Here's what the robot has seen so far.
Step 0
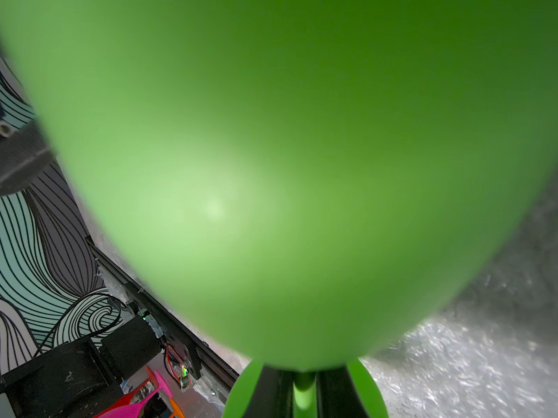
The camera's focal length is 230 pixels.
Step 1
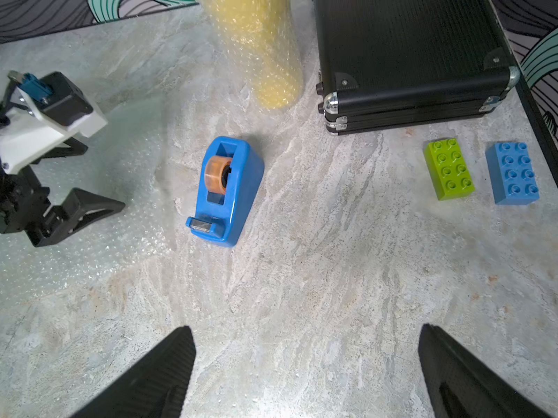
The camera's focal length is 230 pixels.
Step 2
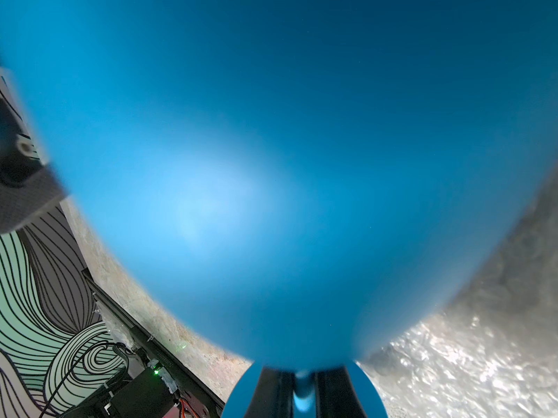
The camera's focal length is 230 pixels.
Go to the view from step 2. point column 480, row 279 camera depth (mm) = 74
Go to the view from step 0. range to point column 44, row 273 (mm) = 529
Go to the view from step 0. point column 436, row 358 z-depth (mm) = 98
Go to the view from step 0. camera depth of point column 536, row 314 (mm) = 69
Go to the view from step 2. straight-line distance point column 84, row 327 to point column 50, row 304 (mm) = 86
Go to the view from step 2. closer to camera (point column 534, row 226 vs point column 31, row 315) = point column 534, row 226
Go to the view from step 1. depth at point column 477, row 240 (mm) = 243
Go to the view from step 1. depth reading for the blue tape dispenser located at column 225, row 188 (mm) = 282
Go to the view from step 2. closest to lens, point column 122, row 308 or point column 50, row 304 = point column 122, row 308
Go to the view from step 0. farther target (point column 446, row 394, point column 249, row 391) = point column 446, row 394
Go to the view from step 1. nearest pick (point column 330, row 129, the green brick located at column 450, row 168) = green brick located at column 450, row 168
